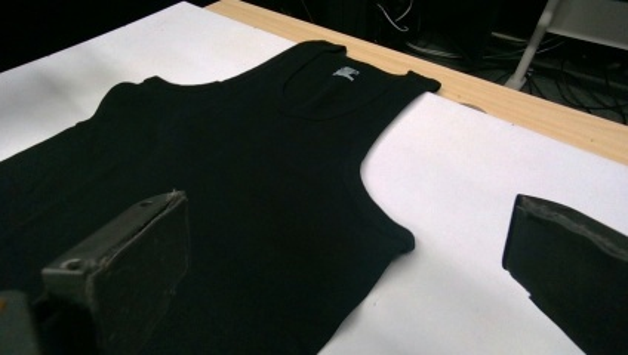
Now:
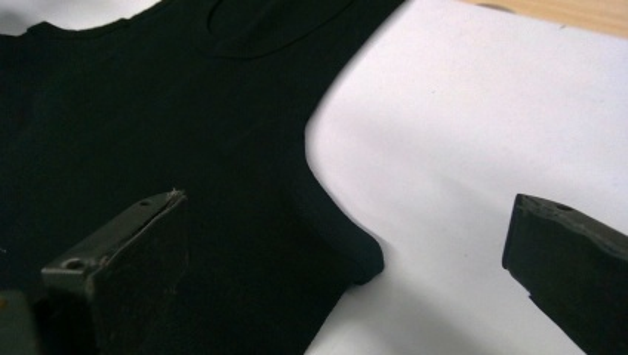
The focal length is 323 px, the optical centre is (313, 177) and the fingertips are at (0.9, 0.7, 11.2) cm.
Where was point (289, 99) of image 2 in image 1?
[348, 148]
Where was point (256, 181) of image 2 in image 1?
[331, 195]
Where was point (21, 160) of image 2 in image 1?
[157, 169]
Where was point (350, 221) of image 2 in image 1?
[393, 221]
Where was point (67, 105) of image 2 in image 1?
[184, 136]
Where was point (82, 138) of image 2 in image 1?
[201, 158]
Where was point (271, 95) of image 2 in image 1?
[336, 145]
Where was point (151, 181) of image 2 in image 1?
[258, 190]
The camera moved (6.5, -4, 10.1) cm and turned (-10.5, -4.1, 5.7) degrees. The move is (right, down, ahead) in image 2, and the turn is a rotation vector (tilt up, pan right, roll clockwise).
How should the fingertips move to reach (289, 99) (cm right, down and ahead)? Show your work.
Match in image 1: (348, 148)
Lens distortion: small
With the camera's turn undone = (348, 148) rotated by (10.5, 4.1, -5.7) degrees = (367, 81)
Disparity in x = 367 - 289 = 78 px
Pixels from centre = 367 - 313 = 54 px
Depth = (focal length * move right - pixels from centre * move ahead) / disparity = (323 * 6.5 - 54 * 10.1) / 78 = (2099.5 - 545.4) / 78 = 1554.1 / 78 = 19.9 cm
Right of the camera = (x - centre x) * depth / focal length = (289 - 313) * 19.9 / 323 = -1.5 cm
Down from the camera = (y - centre y) * depth / focal length = (99 - 177) * 19.9 / 323 = -4.8 cm
Offset = (right, down, depth) - fingertips = (-1.5, -4.8, 19.9) - (0.9, 0.7, 11.2) = (-2.4, -5.5, 8.7) cm
Between the fingers? no
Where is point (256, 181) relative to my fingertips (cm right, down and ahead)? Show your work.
Match in image 1: (331, 195)
Lens distortion: small
With the camera's turn undone = (331, 195) rotated by (10.5, 4.1, -5.7) degrees = (353, 132)
Disparity in x = 353 - 256 = 97 px
Pixels from centre = 353 - 313 = 40 px
Depth = (focal length * move right - pixels from centre * move ahead) / disparity = (323 * 6.5 - 40 * 10.1) / 97 = (2099.5 - 404) / 97 = 1695.5 / 97 = 17.5 cm
Right of the camera = (x - centre x) * depth / focal length = (256 - 313) * 17.5 / 323 = -3.1 cm
Down from the camera = (y - centre y) * depth / focal length = (181 - 177) * 17.5 / 323 = 0.2 cm
Offset = (right, down, depth) - fingertips = (-3.1, 0.2, 17.5) - (0.9, 0.7, 11.2) = (-4.0, -0.5, 6.3) cm
Between the fingers? no
